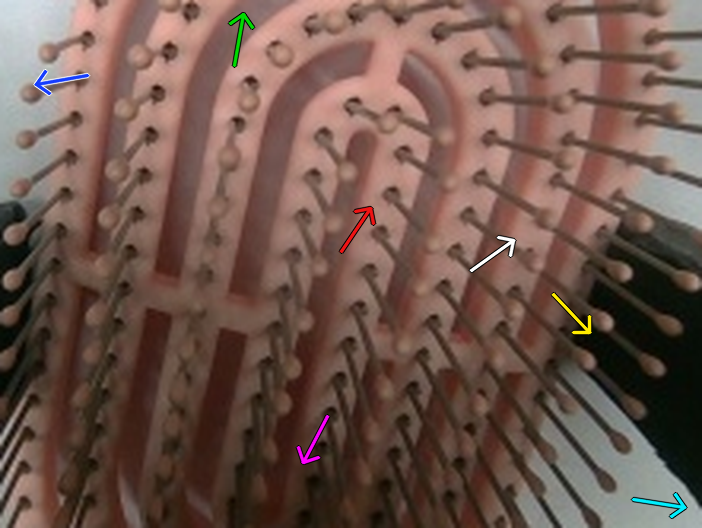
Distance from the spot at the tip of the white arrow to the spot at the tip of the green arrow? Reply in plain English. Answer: Straight-line distance, the spot at the tip of the green arrow to the spot at the tip of the white arrow: 0.039 meters.
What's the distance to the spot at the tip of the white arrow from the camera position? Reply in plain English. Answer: The camera sees the spot at the tip of the white arrow at a depth of 0.081 meters.
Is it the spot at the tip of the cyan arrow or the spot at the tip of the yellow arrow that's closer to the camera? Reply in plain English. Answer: The spot at the tip of the cyan arrow and the spot at the tip of the yellow arrow differ in depth, and the closer of them is the spot at the tip of the yellow arrow.
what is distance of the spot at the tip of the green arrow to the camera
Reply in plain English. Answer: The image puts the spot at the tip of the green arrow at a depth of 0.071 meters.
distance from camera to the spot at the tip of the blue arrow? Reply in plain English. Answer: Along the camera's viewing axis, the spot at the tip of the blue arrow is 0.079 meters out.
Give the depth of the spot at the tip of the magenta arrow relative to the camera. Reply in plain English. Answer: In this image, the depth of the spot at the tip of the magenta arrow is roughly 0.082 meters.
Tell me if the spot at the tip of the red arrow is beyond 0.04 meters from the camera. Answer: yes
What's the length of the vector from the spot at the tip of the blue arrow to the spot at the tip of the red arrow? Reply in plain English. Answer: The spot at the tip of the red arrow lies at a distance from the spot at the tip of the blue arrow of about 0.044 meters.
